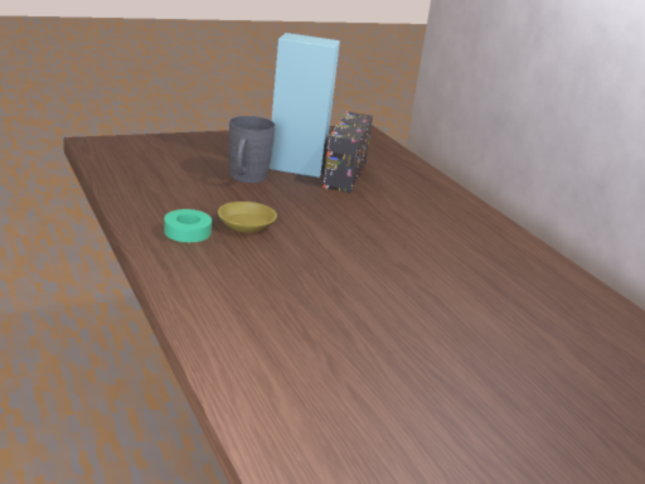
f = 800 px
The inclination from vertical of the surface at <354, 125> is 90 degrees.
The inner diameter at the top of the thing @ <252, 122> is 69 millimetres.
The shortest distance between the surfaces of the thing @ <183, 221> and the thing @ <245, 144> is 141 millimetres.
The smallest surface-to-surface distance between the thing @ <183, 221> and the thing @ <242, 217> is 16 millimetres.
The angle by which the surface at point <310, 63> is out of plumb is 0 degrees.
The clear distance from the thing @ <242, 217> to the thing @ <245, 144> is 84 millimetres.
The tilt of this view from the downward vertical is 64 degrees.
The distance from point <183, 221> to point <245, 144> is 183 millimetres.
